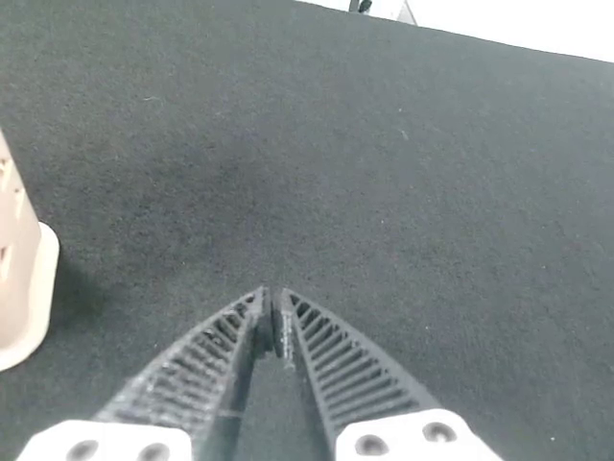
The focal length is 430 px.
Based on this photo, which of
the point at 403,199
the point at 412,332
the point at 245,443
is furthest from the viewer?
the point at 403,199

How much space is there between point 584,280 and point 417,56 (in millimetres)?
195

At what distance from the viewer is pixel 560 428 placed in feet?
0.614

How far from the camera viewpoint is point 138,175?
22.6 centimetres

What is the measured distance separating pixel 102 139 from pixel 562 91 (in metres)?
0.329

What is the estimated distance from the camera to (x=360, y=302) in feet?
0.675

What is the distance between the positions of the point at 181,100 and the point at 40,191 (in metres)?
0.094

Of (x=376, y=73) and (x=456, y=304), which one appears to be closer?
(x=456, y=304)

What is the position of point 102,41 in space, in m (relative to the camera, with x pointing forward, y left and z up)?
(0.280, 0.128, 0.117)

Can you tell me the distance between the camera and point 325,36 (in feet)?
1.068

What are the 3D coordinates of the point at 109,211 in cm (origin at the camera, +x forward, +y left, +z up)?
(21.1, 9.2, 0.6)

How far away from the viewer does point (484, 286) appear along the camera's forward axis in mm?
222

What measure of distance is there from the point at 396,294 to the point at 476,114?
160 mm

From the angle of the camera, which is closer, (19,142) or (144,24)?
(19,142)

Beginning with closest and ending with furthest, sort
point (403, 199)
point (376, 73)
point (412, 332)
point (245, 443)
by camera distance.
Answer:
point (245, 443), point (412, 332), point (403, 199), point (376, 73)

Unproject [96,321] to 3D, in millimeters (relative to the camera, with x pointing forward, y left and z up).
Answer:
(181, 85, -40)

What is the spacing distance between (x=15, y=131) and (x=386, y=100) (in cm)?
22.0

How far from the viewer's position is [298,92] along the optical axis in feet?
0.933

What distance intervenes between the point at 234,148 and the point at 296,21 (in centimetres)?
14.2

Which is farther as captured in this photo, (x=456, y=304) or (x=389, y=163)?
(x=389, y=163)

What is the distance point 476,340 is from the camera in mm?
204

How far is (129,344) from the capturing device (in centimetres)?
17.8

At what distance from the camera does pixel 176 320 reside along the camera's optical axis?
0.611 ft
